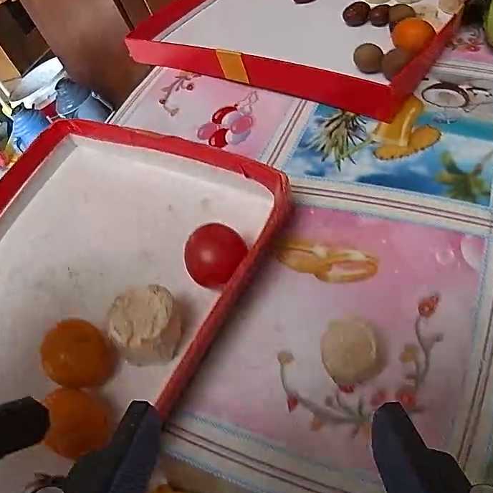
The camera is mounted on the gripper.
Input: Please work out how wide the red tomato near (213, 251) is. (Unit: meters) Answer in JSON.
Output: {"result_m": 0.028}
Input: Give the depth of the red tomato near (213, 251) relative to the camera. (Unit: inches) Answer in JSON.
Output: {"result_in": 8.2}
